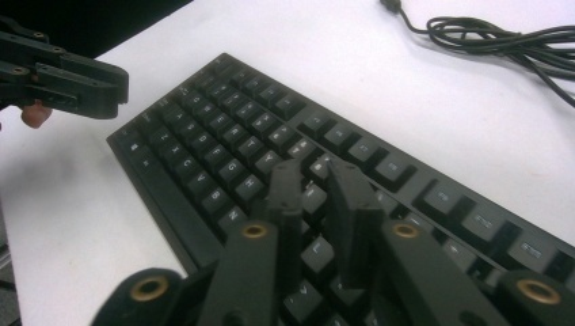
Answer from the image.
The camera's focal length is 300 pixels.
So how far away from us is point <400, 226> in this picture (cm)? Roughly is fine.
7cm.

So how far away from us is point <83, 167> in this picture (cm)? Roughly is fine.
25cm.

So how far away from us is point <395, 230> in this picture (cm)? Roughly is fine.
7cm.

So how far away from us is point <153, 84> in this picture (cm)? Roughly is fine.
29cm.

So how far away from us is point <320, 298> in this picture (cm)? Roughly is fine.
13cm.

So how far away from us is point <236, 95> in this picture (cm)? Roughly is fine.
22cm.

